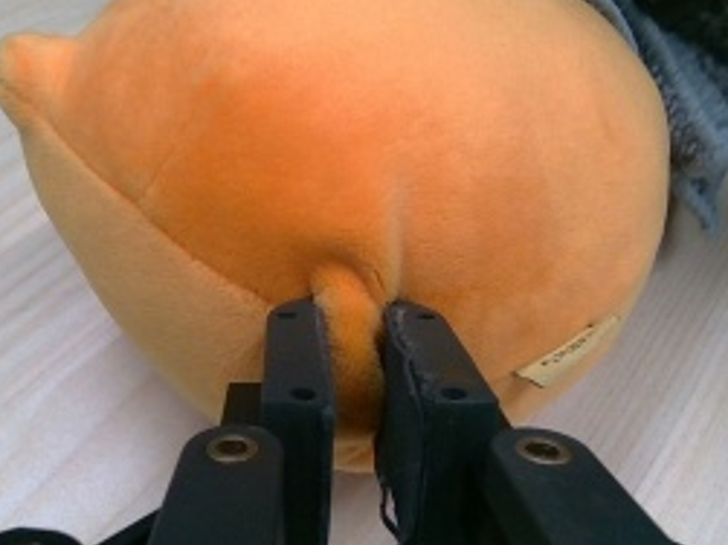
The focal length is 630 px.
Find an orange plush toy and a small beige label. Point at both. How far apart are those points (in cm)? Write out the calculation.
Orange plush toy: pixel (352, 140), depth ≈ 9.3 cm
Small beige label: pixel (546, 372), depth ≈ 11.4 cm
Offset across the image ≈ 5.2 cm
Depth offset = 11.4 - 9.3 = 2.1 cm
Total distance = √(offset across the image² + depth offset²) = √(5.2² + 2.1²) = 5.6 cm
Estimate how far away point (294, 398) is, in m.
0.076
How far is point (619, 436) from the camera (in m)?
0.167
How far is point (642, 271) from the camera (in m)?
0.115
